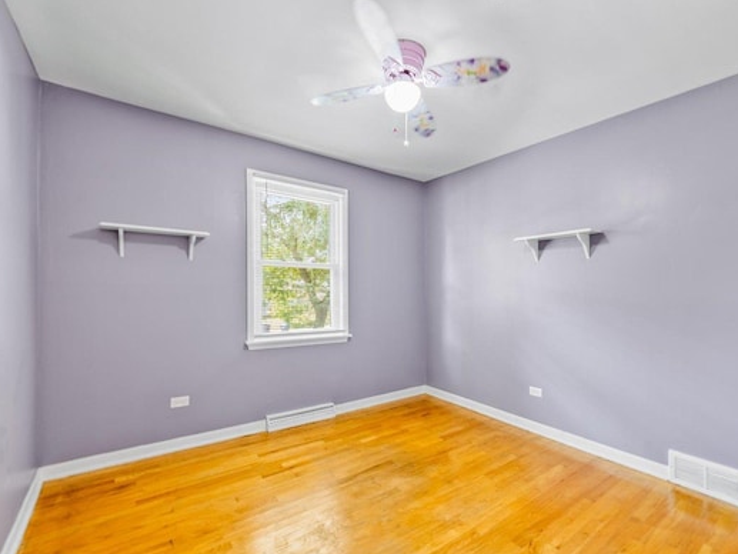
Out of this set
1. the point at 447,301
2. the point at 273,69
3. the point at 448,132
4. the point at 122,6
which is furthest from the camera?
the point at 447,301

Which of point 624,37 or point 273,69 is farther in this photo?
point 273,69

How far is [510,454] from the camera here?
288 centimetres

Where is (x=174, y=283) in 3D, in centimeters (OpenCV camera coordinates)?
(-157, 5, 308)

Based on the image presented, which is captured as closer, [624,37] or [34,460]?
[624,37]

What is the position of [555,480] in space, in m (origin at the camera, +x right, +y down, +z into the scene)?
(1.33, 1.43, 2.48)

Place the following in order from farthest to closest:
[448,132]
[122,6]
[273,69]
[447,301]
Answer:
1. [447,301]
2. [448,132]
3. [273,69]
4. [122,6]

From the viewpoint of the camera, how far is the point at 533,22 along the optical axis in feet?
6.11

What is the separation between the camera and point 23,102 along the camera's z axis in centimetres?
225

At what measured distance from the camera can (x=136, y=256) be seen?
294cm

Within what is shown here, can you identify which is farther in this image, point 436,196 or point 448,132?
point 436,196

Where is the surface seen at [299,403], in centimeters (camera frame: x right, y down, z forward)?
(-67, 124, 364)

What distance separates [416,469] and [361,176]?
2.99 metres

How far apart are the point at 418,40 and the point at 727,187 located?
7.14 feet

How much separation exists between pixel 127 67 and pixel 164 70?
222 millimetres

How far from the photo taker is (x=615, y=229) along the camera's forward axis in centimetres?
278

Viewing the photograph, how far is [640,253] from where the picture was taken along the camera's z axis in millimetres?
2625

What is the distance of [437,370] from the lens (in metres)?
4.46

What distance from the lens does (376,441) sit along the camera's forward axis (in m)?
3.16

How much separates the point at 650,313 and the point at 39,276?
170 inches

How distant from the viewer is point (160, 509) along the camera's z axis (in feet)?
7.52

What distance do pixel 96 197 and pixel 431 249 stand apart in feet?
10.8

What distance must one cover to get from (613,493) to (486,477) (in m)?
0.81
